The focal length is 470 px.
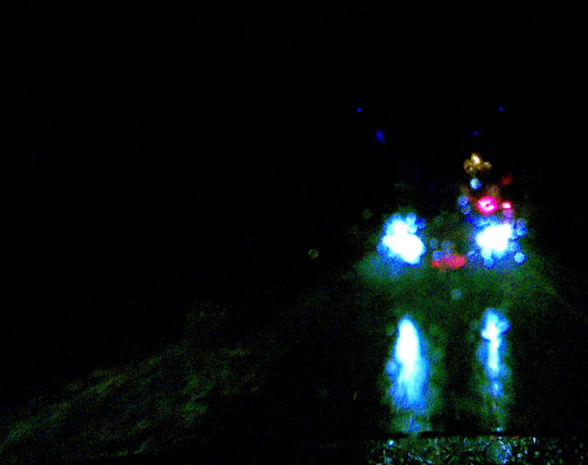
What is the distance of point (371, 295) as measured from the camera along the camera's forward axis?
26.6 feet

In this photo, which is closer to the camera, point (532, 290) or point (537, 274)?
point (532, 290)

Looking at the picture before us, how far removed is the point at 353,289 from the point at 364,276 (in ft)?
4.73

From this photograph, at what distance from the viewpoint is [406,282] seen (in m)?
7.57

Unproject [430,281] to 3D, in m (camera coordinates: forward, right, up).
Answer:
(7.24, 2.05, -0.81)

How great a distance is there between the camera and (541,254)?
11236 mm

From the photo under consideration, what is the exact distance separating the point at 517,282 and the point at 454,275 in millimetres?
1747

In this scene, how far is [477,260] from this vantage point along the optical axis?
24.4ft

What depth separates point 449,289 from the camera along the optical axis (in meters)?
7.52

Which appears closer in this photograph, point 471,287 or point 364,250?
point 471,287

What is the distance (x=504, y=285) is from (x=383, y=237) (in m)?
9.72

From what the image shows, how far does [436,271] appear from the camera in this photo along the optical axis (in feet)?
24.7

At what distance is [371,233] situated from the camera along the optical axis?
62.0 feet

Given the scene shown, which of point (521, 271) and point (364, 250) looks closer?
point (521, 271)

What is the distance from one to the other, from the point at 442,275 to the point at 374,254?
550 centimetres

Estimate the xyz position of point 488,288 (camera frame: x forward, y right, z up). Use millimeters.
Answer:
(7769, 3272, -1024)

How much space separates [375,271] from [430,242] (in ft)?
11.1

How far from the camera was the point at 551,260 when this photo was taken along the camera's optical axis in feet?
33.8

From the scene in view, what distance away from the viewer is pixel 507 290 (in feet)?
24.6

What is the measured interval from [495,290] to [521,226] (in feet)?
48.2

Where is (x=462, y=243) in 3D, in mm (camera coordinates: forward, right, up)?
(7202, 2594, -218)

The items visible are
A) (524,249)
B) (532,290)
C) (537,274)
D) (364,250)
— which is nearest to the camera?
(532,290)

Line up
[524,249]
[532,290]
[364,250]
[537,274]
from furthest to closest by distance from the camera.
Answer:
[364,250], [524,249], [537,274], [532,290]
